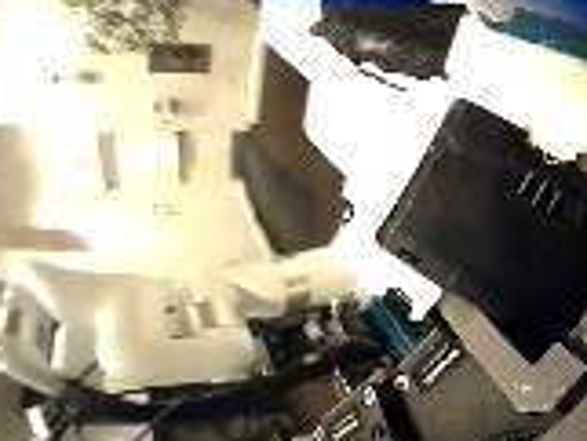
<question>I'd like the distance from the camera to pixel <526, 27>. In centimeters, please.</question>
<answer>Approx. 16.9 cm</answer>
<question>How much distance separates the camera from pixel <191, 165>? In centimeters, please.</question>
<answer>Approx. 355.0 cm</answer>
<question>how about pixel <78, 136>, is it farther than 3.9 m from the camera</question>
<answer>No</answer>
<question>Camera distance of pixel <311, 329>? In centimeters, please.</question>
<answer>Approx. 67.6 cm</answer>
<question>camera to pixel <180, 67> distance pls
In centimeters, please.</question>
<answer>Approx. 261.2 cm</answer>
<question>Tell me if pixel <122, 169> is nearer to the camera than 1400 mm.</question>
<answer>No</answer>
